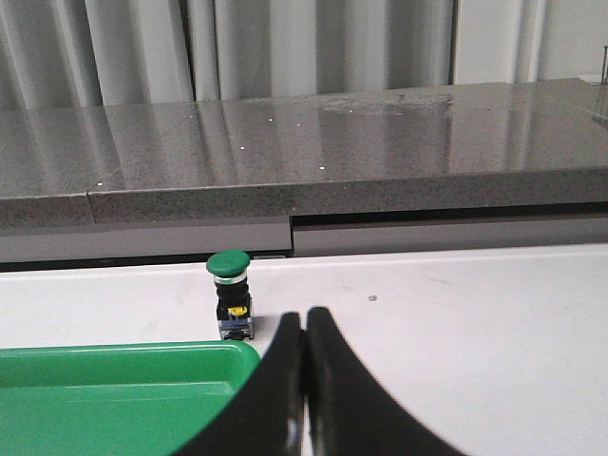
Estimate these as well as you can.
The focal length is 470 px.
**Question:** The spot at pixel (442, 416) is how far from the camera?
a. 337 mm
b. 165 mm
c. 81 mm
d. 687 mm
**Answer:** a

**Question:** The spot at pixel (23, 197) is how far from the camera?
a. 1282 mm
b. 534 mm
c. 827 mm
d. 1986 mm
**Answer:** b

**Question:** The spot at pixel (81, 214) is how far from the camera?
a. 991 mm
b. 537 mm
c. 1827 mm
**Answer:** b

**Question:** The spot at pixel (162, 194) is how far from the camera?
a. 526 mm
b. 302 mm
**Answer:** a

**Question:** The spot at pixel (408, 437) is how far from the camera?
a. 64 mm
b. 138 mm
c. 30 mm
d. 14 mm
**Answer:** a

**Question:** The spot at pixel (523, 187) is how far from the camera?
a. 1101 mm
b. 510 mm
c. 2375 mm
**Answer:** b

